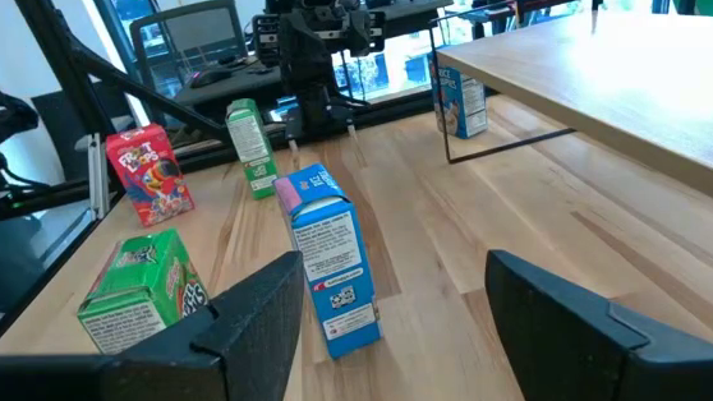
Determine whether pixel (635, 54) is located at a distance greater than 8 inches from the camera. Yep.
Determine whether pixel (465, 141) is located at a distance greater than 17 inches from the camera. Yep.
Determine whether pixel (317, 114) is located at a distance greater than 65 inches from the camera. Nope.
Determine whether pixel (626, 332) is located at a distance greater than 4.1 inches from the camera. Nope.
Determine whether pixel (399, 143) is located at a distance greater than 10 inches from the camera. Yep.
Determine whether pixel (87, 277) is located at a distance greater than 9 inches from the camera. Yep.
